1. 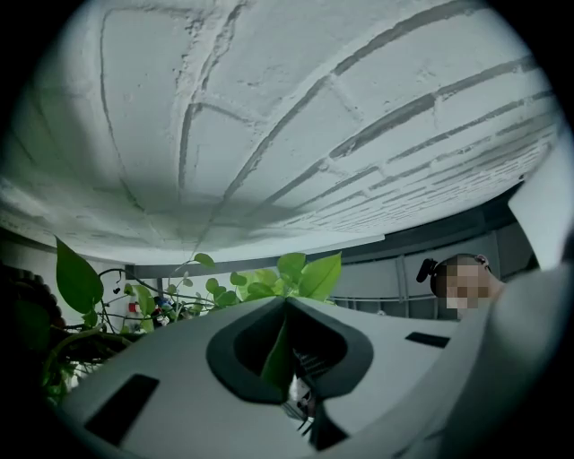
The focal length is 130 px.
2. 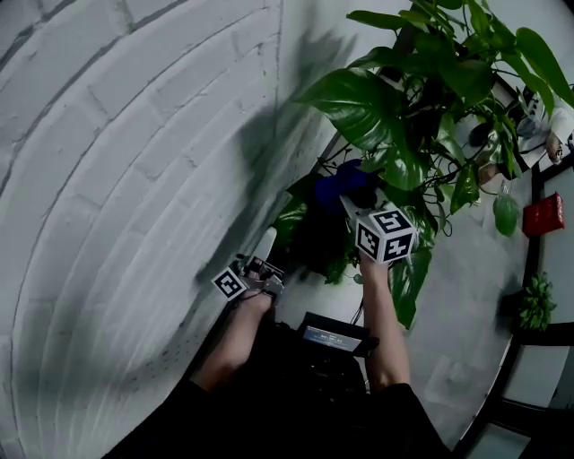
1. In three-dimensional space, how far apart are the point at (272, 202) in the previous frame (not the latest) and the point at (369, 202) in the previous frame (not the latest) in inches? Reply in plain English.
9.3 inches
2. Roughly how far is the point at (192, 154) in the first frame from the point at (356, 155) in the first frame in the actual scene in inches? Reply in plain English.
Approximately 6.8 inches.
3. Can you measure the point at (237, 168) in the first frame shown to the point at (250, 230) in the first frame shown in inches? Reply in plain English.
10.9 inches
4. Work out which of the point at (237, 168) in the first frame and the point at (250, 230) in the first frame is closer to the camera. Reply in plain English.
It looks like the point at (237, 168) in the first frame is nearer.
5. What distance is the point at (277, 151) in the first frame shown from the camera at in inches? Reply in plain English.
4.9 inches from the camera.
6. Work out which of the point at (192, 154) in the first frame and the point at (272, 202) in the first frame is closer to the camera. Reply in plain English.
Looks like the point at (192, 154) in the first frame.
